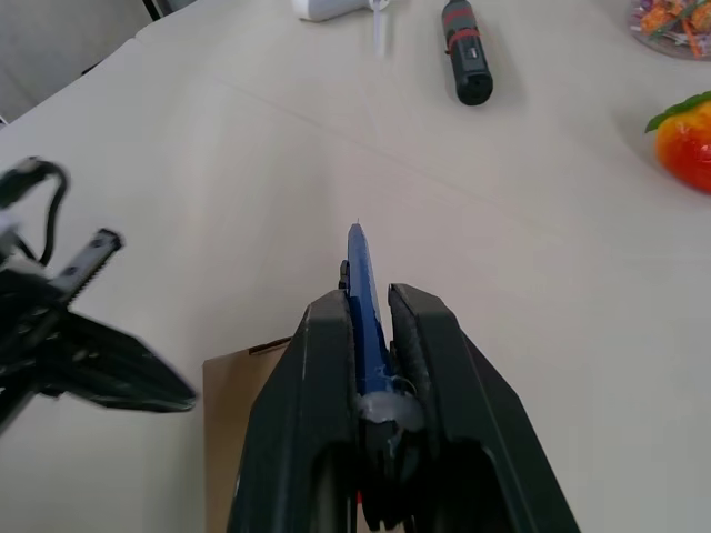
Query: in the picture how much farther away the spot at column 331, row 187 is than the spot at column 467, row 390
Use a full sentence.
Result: The depth offset of the spot at column 331, row 187 relative to the spot at column 467, row 390 is 31.5 cm.
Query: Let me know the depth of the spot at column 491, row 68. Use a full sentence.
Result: The spot at column 491, row 68 appears at a camera distance of 41.7 cm.
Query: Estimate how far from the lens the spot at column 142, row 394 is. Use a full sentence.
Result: The picture puts the spot at column 142, row 394 at a depth of 19.4 cm.
